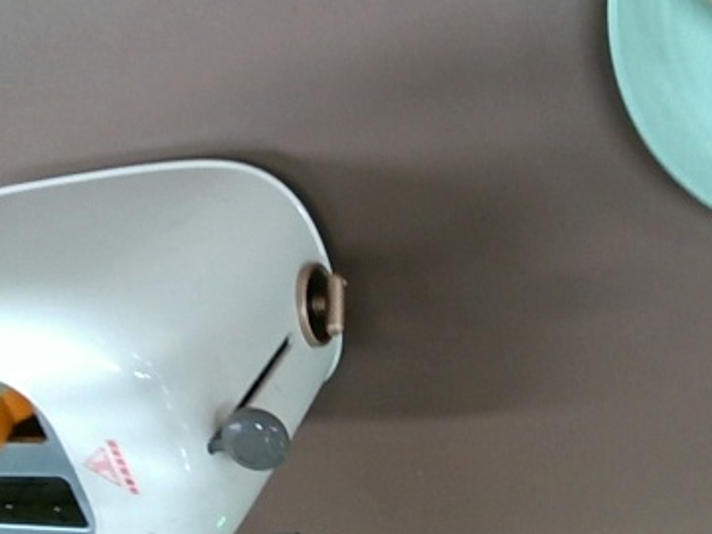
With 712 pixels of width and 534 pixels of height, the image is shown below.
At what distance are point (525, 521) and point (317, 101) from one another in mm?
261

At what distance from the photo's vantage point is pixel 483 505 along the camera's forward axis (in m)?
0.435

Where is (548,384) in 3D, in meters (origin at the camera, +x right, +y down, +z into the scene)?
(0.099, 0.061, 0.388)

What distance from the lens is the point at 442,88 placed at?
1.105ft

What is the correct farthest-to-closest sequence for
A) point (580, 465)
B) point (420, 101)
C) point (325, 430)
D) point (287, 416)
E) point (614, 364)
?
point (325, 430) > point (580, 465) > point (614, 364) > point (420, 101) > point (287, 416)

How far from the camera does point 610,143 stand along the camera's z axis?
328mm

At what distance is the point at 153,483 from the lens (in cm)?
25.9

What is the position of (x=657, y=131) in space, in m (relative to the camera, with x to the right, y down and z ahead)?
(0.118, -0.053, 0.300)

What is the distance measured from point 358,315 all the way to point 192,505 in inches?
6.33

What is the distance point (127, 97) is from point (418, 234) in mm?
159

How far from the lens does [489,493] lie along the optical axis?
16.92 inches

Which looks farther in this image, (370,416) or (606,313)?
(370,416)

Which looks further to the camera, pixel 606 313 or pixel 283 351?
pixel 606 313

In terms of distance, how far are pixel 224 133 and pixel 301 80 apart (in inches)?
1.96

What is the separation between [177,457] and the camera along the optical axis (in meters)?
0.256

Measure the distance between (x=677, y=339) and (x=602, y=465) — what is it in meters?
0.086

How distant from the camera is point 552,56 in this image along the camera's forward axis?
0.319 metres

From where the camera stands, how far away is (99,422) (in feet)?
0.832

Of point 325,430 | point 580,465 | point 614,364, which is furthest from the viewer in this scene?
point 325,430

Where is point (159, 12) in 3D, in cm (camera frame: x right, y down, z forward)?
(-9.1, -11.8, 35.8)

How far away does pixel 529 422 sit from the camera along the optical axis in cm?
40.2

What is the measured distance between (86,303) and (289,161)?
0.473 feet

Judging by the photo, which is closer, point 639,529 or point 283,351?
point 283,351
